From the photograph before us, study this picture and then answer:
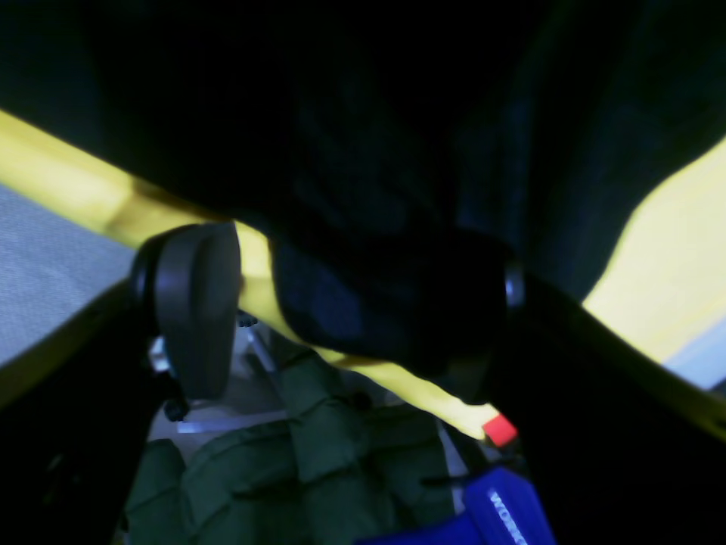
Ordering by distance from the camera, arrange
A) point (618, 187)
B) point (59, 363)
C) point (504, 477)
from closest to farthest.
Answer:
1. point (59, 363)
2. point (618, 187)
3. point (504, 477)

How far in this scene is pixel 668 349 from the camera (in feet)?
0.900

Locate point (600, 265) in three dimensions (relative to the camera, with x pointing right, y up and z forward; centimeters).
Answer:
(10.2, 0.3, 18.6)

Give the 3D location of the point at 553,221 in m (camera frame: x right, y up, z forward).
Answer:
(0.070, 0.019, 0.160)

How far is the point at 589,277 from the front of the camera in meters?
0.188

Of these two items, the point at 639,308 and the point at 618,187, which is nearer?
the point at 618,187

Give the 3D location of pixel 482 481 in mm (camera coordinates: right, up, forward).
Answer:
(62, -111, 224)

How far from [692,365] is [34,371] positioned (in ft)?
1.237

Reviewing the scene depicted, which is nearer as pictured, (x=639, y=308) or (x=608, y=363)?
(x=608, y=363)

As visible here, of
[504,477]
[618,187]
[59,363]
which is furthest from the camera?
[504,477]

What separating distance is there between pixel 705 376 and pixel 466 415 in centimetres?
22.2

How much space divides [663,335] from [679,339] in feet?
0.067

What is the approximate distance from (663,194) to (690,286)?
0.089 metres

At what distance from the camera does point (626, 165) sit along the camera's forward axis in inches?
6.11

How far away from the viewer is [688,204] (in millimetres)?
182

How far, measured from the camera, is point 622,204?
167mm

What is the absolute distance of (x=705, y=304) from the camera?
0.828 ft

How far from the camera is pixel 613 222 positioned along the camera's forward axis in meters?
0.172

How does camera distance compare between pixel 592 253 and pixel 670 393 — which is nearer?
pixel 670 393

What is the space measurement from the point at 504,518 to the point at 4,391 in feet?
0.753

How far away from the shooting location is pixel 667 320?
0.815 feet

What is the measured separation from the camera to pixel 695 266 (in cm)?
21.8
